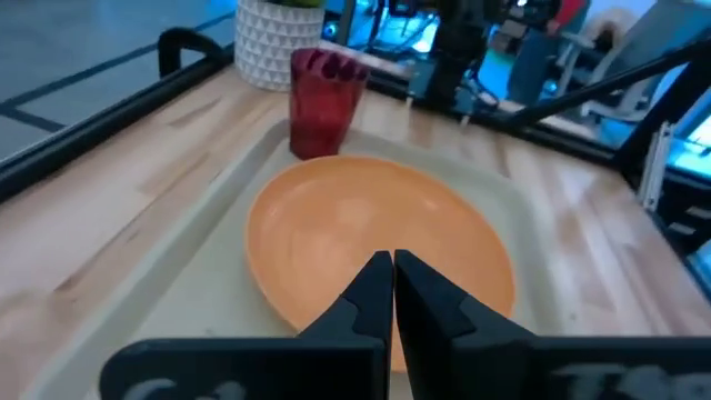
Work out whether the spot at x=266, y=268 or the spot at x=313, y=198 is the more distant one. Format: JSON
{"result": "spot at x=313, y=198"}
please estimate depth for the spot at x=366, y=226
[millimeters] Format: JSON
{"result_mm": 364}
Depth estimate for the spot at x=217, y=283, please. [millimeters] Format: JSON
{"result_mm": 282}
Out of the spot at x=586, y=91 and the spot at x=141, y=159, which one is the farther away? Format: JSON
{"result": "spot at x=586, y=91"}
